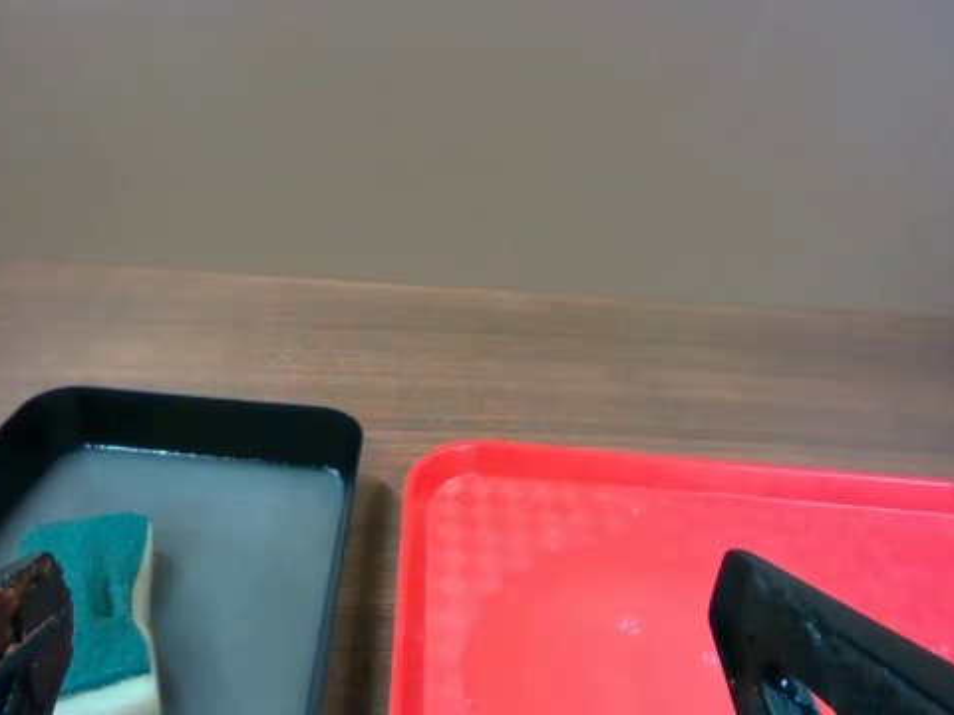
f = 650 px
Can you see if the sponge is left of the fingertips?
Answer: yes
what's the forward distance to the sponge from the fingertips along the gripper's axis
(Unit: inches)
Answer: 5.5 inches
